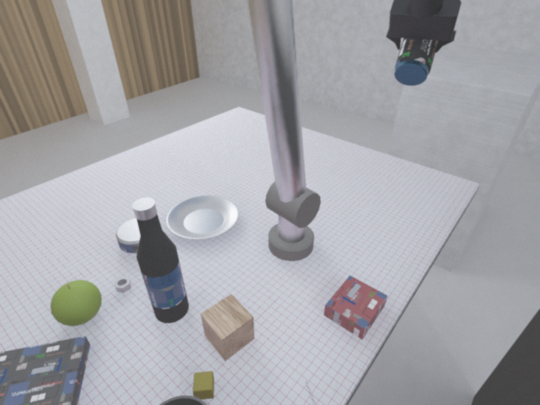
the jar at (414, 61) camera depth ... 0.728 meters
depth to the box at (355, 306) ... 0.569 meters
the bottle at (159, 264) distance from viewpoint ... 0.498 meters
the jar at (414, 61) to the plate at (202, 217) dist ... 0.588 meters
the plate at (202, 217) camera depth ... 0.809 meters
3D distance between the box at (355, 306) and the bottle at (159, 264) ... 0.326 meters
